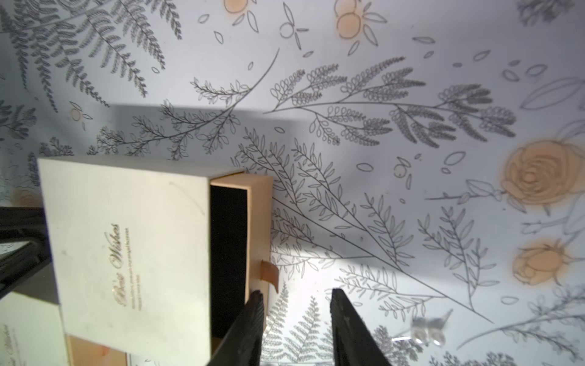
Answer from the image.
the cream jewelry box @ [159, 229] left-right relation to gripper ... left
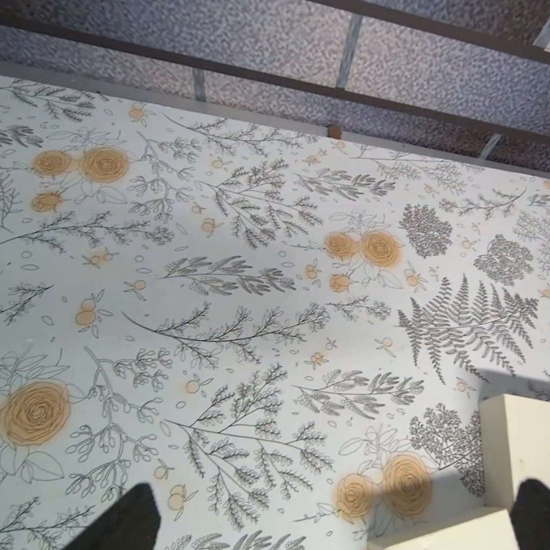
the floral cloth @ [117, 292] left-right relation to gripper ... left
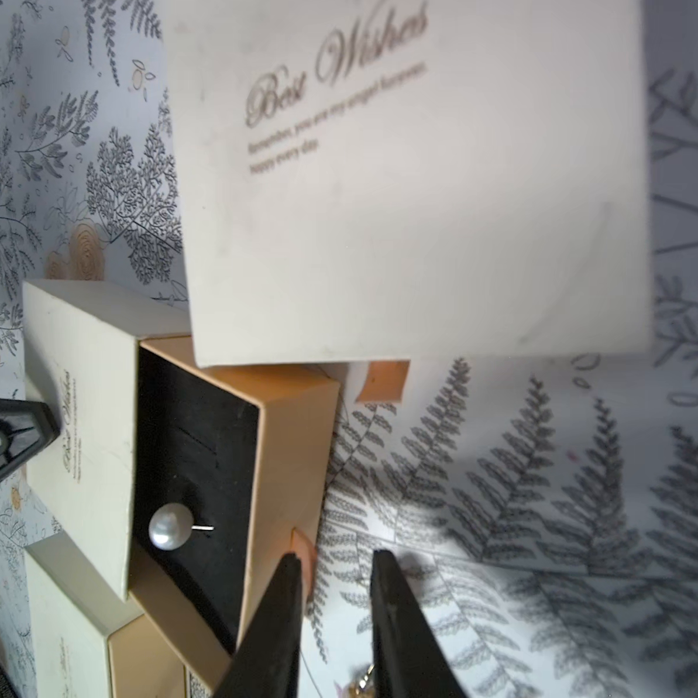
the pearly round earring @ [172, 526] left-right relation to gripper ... left
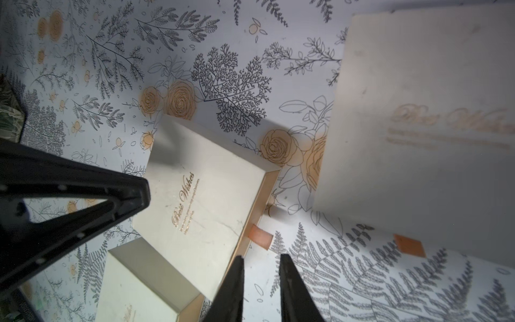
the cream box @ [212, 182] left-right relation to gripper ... left
